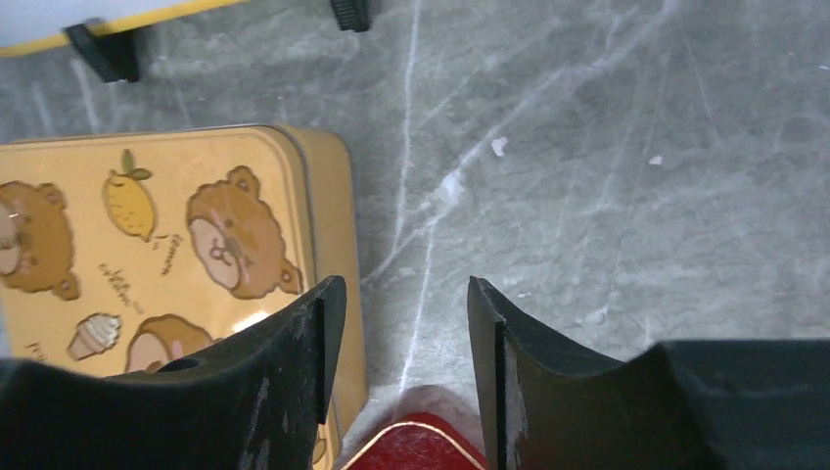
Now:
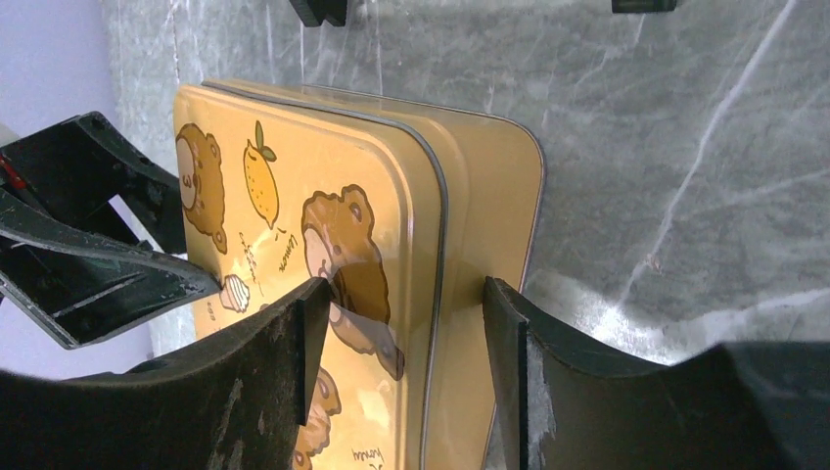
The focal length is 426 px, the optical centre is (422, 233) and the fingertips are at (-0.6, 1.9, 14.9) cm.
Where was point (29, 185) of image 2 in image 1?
out of view
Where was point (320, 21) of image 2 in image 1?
[120, 75]
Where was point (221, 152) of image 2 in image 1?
[66, 195]
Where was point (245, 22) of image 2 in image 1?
[2, 103]
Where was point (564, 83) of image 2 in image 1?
[326, 81]
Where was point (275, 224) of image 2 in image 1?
[153, 234]
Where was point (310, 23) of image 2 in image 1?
[110, 77]
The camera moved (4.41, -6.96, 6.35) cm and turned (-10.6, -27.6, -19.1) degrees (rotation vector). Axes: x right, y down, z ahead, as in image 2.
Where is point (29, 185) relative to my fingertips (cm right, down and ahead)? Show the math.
Same point in image 1: out of view, so can't triangulate
Depth: about 22.5 cm
Right of the camera: about -21.0 cm
Down from the camera: about -2.5 cm
From the fingertips = (right, down, depth) - fingertips = (-21.0, -2.5, 22.5) - (-0.6, 1.9, 14.9) = (-20.4, -4.4, 7.6) cm
Between the fingers? no
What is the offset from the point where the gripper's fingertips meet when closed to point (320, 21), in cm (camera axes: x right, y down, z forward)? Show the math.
Same point in image 1: (120, 75)
Lens distortion: small
Without the rotation = (120, 75) rotated by (10.6, 27.6, 19.1) degrees = (418, -41)
Parallax in x = 418 - 320 = 98 px
Pixels from centre = 418 - 422 = -4 px
Depth = (focal length * move right - pixels from centre * move ahead) / parallax = (426 * 4.41 - (-4) * 6.35) / 98 = (1878.66 - (-25.4)) / 98 = 1904.06 / 98 = 19.4 cm
Right of the camera = (x - centre x) * depth / focal length = (320 - 422) * 19.4 / 426 = -4.6 cm
Down from the camera = (y - centre y) * depth / focal length = (21 - 233) * 19.4 / 426 = -9.7 cm
From the fingertips = (right, down, depth) - fingertips = (-4.6, -9.7, 19.4) - (-0.6, 1.9, 14.9) = (-4.0, -11.6, 4.5) cm
Between the fingers? no
